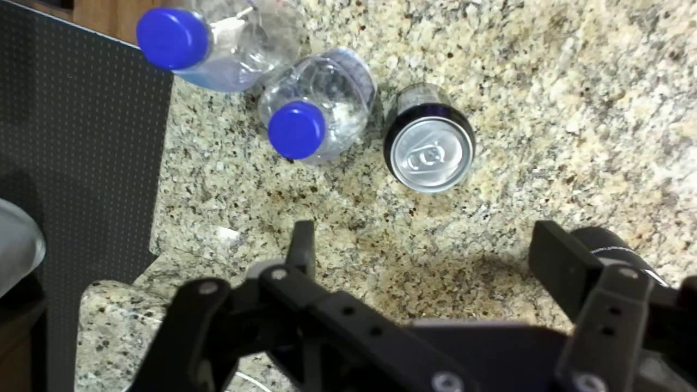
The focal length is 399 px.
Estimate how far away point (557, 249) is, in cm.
14.1
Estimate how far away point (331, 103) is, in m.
0.246
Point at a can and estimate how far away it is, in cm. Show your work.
Pixel: (432, 154)
Endpoints: (386, 132), (475, 145)
Span in the image = sqrt((475 - 386)^2 + (145 - 132)^2) = 90 px
Real span ≈ 6.0 cm
Distance from the camera = focal length * real span / span in the image = 399 * 6.0 / 90 = 26.6 cm
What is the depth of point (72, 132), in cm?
136.1
